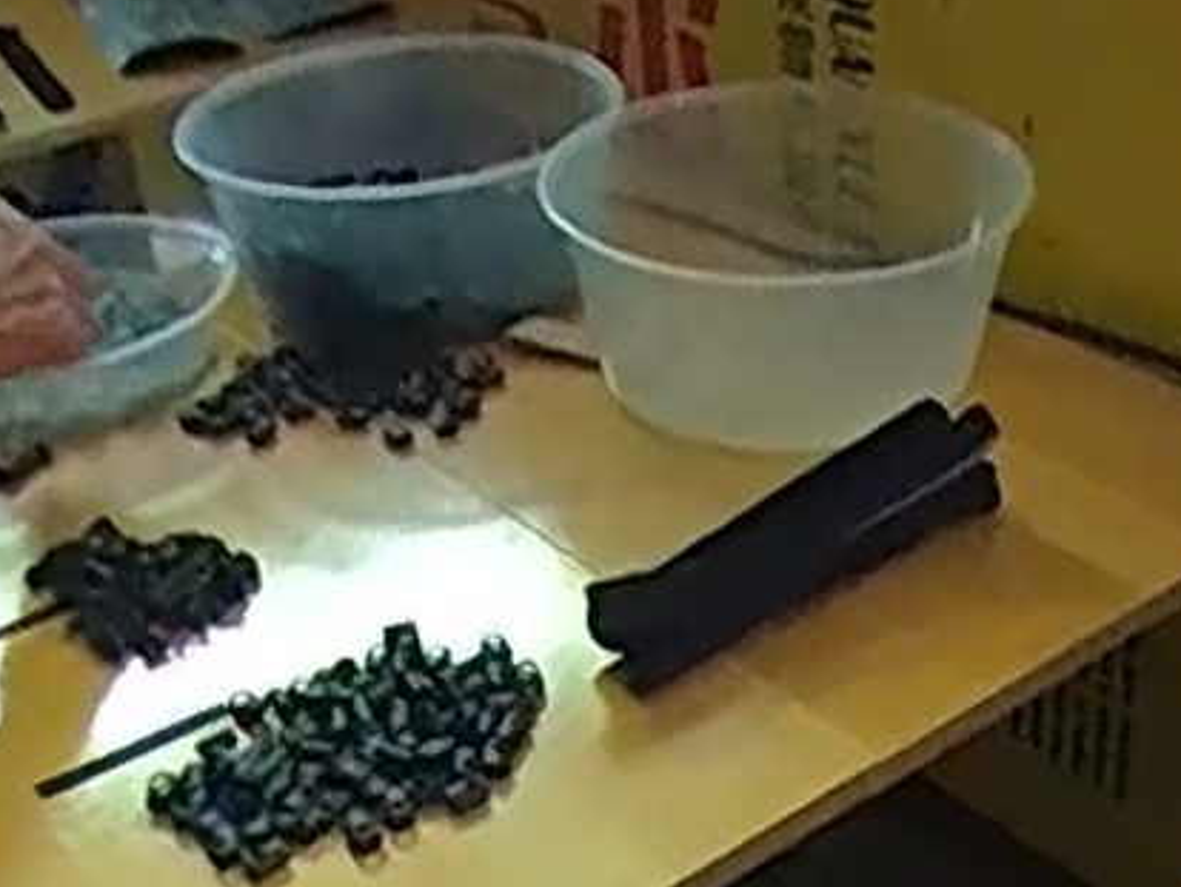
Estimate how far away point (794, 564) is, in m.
0.81
